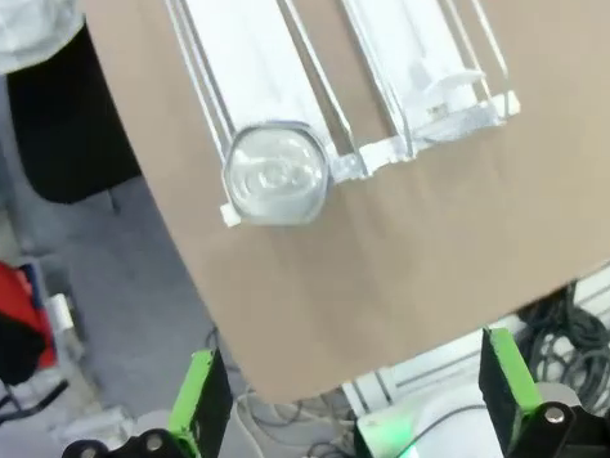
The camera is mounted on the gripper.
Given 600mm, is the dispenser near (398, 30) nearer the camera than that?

yes

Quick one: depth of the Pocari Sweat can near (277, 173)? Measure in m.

approximately 0.214m

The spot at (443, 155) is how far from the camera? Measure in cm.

approximately 34.6cm

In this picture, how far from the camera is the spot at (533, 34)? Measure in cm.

approximately 32.5cm

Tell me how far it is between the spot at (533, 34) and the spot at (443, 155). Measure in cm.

approximately 13.0cm

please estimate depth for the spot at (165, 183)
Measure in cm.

approximately 36.0cm

